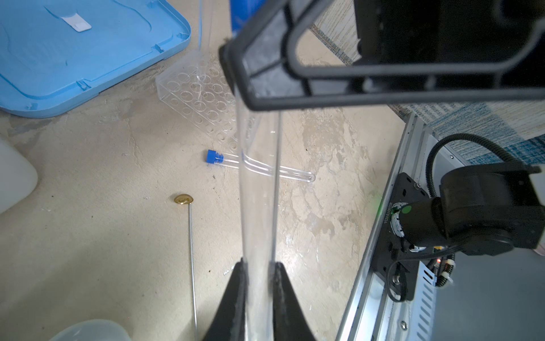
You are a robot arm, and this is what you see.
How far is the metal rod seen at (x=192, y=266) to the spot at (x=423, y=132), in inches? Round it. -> 22 inches.
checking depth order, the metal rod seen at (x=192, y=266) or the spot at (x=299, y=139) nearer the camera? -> The metal rod seen at (x=192, y=266).
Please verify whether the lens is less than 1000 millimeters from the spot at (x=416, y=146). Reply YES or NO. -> YES.
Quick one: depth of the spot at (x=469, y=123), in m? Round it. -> 0.44 meters.
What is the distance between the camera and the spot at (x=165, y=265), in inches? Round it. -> 8 inches.
